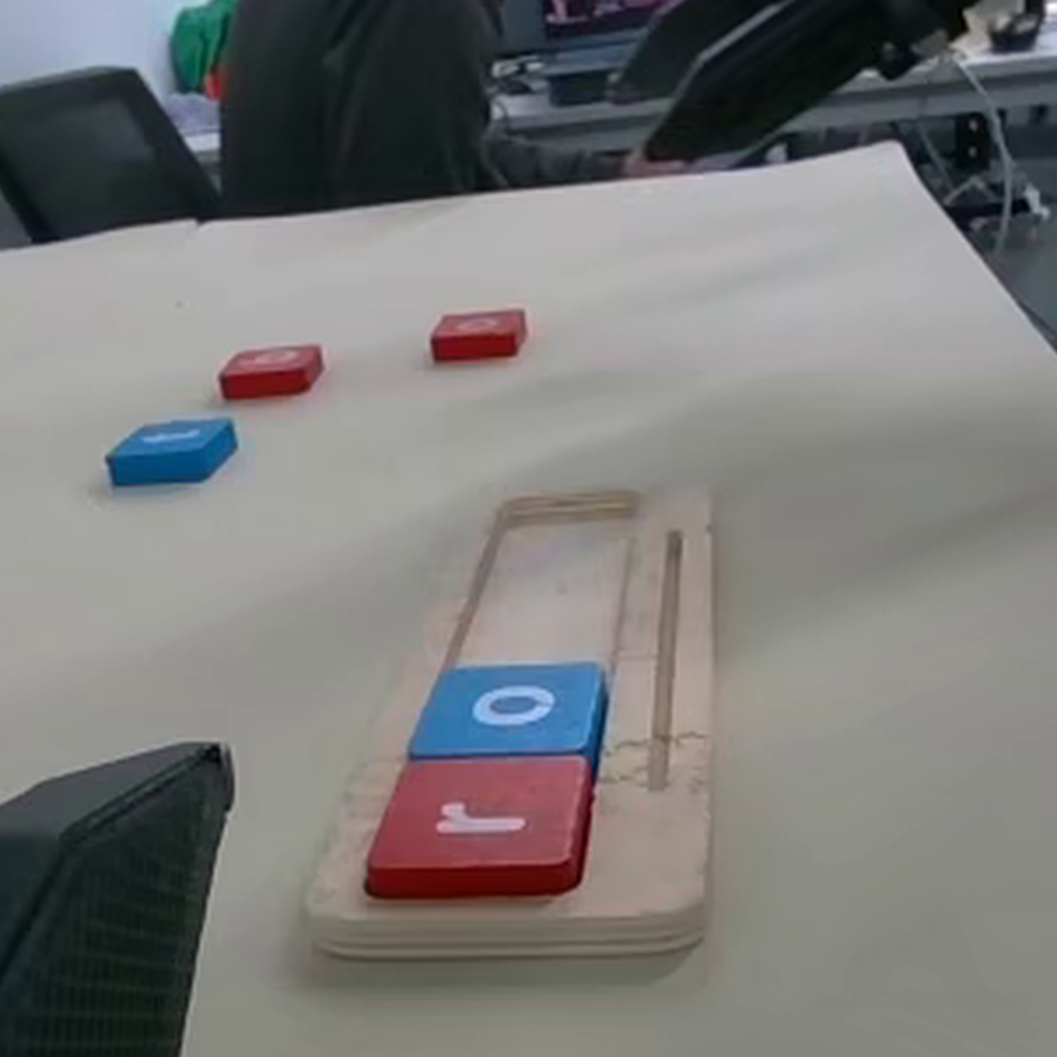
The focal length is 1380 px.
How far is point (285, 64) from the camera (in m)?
1.005
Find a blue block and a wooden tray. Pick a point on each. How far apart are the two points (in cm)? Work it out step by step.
Blue block: pixel (488, 708), depth ≈ 24.1 cm
Wooden tray: pixel (586, 575), depth ≈ 30.7 cm
Difference across the image ≈ 3.4 cm
Depth difference = 30.7 - 24.1 = 6.6 cm
Straight-line distance = √(difference across the image² + depth difference²) = √(3.4² + 6.6²) = 7.4 cm
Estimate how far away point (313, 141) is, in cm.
101.1
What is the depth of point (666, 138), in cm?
38.8
